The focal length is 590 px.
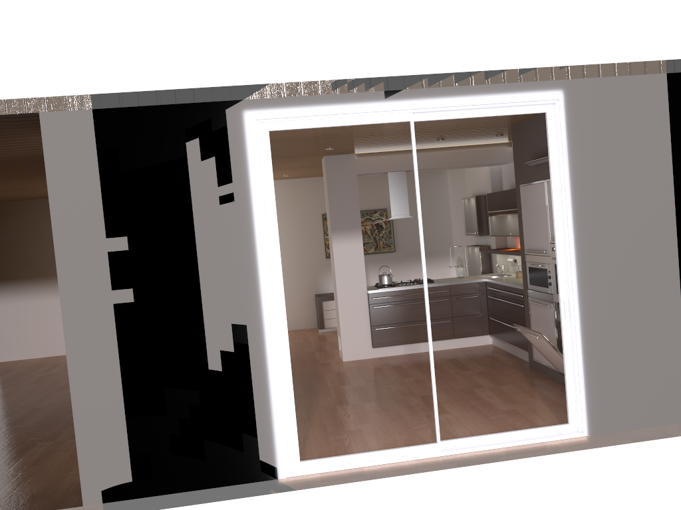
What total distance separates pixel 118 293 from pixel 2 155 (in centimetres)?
243

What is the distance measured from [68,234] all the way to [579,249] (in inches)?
144

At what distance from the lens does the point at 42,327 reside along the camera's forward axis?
10.1 meters

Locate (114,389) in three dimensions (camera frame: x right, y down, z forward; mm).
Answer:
(-1558, 927, 4058)

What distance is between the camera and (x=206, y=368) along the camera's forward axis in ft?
13.5

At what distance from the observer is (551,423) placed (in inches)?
191

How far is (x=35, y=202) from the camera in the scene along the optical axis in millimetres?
9997

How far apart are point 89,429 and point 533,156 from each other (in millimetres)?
4753

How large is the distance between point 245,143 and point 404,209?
4.04 metres

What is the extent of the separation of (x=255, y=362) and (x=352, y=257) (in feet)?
12.1

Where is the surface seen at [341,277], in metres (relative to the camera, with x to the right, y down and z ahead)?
(0.01, 0.29, 7.71)

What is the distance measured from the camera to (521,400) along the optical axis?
5486 mm

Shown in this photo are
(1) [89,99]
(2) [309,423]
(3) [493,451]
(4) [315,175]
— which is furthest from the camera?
(4) [315,175]

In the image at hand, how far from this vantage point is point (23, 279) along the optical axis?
10.0m

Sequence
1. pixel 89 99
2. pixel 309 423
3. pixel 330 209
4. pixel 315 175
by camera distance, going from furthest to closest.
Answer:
pixel 315 175 → pixel 330 209 → pixel 309 423 → pixel 89 99

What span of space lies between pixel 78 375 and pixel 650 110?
181 inches

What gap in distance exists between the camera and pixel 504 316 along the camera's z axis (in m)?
7.32

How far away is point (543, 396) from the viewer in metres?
5.56

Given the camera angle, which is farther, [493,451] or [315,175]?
[315,175]

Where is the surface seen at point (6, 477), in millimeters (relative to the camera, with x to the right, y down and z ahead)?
(-2675, 1784, 4730)

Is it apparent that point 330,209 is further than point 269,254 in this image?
Yes

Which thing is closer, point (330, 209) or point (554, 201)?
point (554, 201)

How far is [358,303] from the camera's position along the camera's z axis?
7.74m
